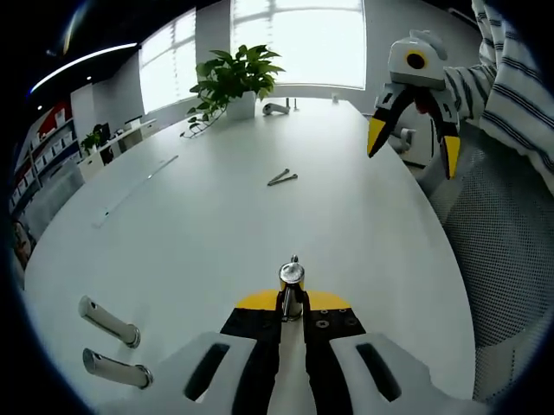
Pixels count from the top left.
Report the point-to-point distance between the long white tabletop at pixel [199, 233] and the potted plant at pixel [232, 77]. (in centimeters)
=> 67.3 centimetres.
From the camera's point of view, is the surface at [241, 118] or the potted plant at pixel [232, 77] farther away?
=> The surface at [241, 118].
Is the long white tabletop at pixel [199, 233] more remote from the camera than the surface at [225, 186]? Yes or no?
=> No.
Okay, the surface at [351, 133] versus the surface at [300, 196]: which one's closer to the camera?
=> The surface at [300, 196].
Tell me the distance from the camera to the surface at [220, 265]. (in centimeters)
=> 16.6 centimetres.
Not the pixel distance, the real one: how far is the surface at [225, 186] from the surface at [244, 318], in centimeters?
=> 23.9 centimetres.
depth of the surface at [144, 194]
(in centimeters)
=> 27.9 centimetres.
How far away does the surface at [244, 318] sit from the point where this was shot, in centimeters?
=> 7.4 centimetres.
